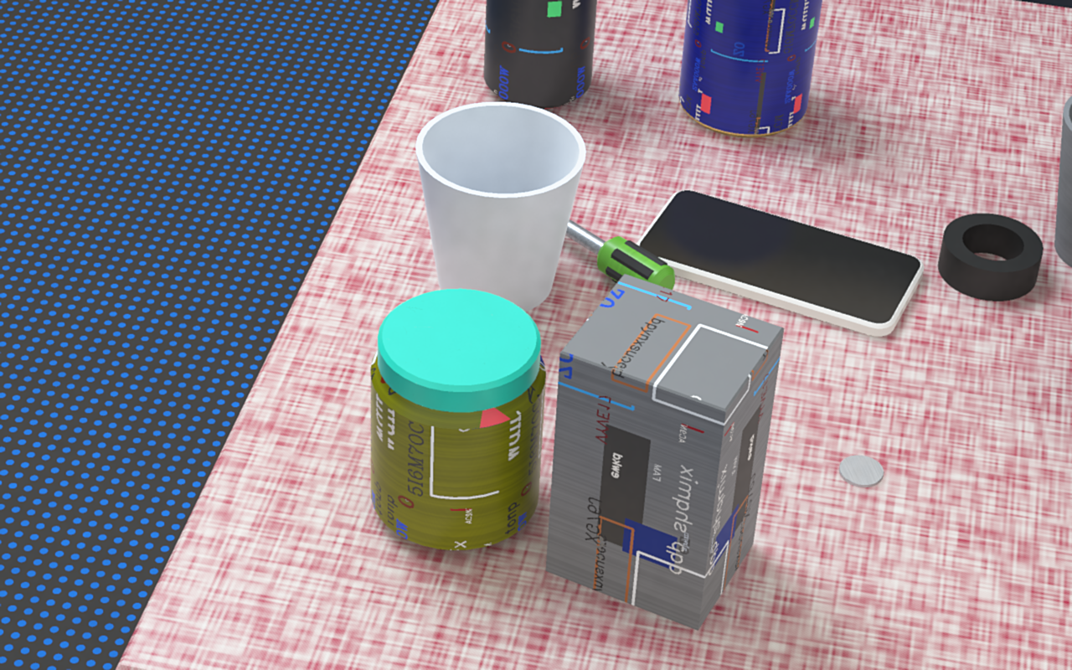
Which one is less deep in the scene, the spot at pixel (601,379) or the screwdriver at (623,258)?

spot at pixel (601,379)

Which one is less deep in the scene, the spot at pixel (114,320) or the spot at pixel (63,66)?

spot at pixel (114,320)

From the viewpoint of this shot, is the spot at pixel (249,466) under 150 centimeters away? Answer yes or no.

Yes.

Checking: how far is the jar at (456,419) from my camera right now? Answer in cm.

95.9

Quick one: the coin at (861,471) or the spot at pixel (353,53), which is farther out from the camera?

spot at pixel (353,53)

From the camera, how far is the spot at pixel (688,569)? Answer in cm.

96.0

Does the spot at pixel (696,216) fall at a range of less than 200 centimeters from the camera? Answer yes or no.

Yes.

